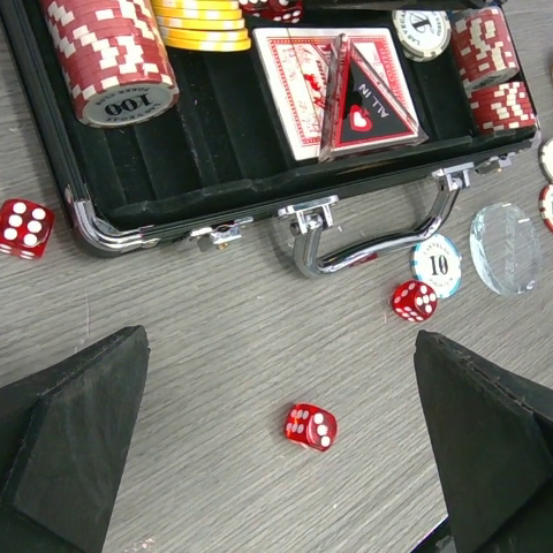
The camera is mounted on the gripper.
- forward distance from the jaw tips along the approach axis to the red die @ <24, 219>: 4.8 cm
- side shift to align with the case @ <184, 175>: left by 4.1 cm
- jaw tip to the briefcase handle distance: 9.1 cm
- the red die @ <24, 219> left-right relation to gripper: left
